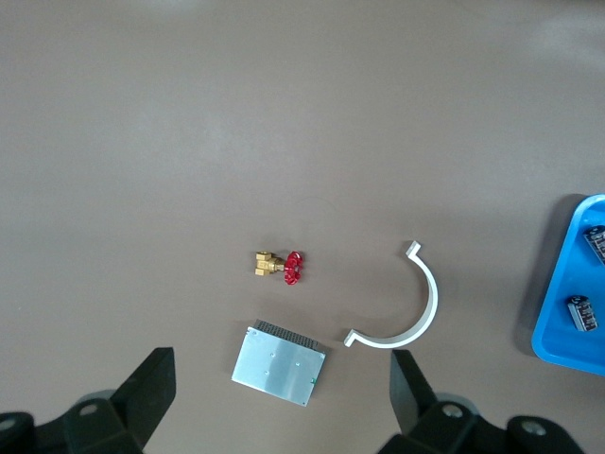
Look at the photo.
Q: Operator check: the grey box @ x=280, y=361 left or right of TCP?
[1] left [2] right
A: 1
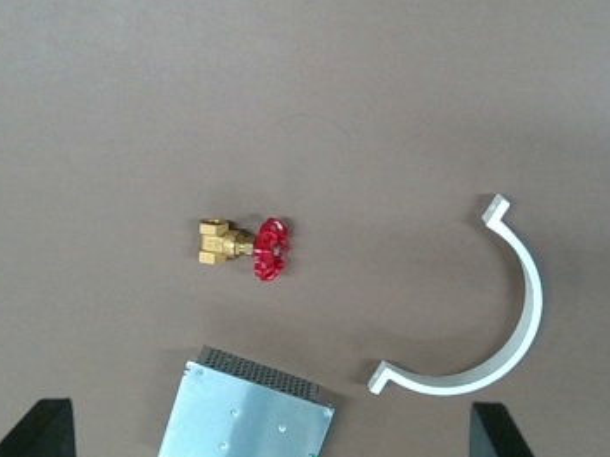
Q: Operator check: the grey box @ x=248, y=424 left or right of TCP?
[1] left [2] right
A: 1
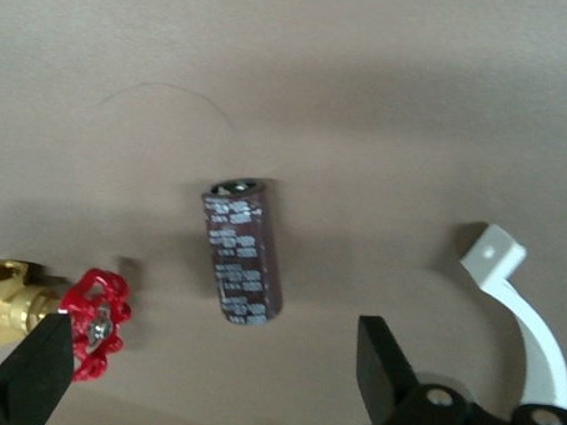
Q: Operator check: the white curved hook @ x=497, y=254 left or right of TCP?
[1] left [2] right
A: 2
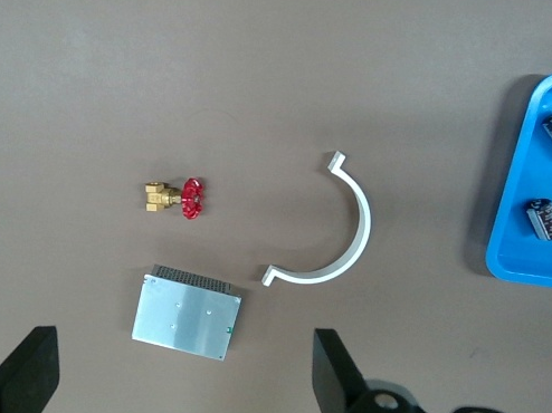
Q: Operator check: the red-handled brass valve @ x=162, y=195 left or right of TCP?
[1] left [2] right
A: 1
